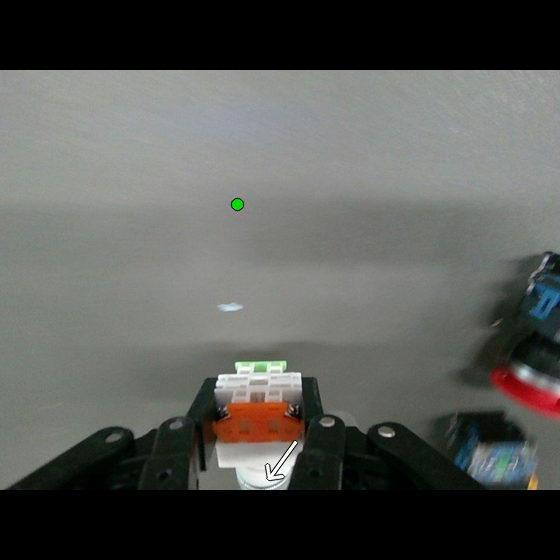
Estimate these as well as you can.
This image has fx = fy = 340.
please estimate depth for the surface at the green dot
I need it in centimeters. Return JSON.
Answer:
{"result_cm": 16.7}
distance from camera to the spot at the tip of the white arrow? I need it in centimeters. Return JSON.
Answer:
{"result_cm": 14.7}
